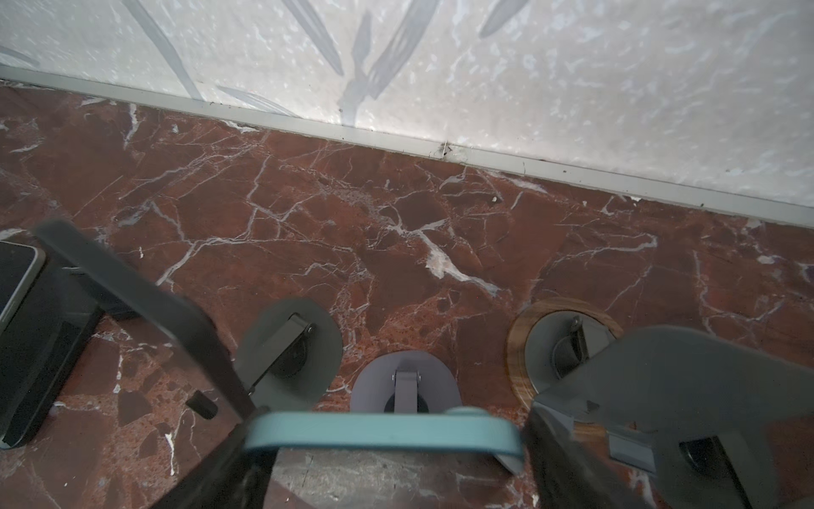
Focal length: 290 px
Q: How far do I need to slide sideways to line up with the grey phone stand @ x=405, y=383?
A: 0.9 centimeters right, approximately.
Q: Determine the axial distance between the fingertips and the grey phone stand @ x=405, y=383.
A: Around 8.6 centimeters to go.
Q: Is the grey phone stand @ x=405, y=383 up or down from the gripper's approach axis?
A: Move down.
